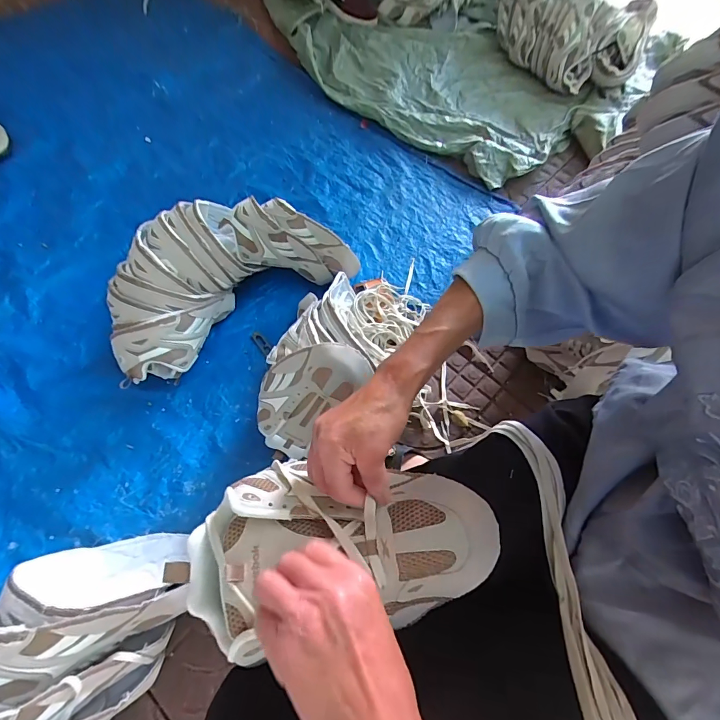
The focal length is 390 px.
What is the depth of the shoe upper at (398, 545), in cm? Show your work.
Opposite edges: (188, 596), (496, 517)
Actual size: about 25.3 cm
Apparent size = sqrt((496 - 188)^2 + (596 - 517)^2) = 318 px
Depth = focal length * actual size / apparent size = 390 * 25.3 / 318 = 31.0 cm
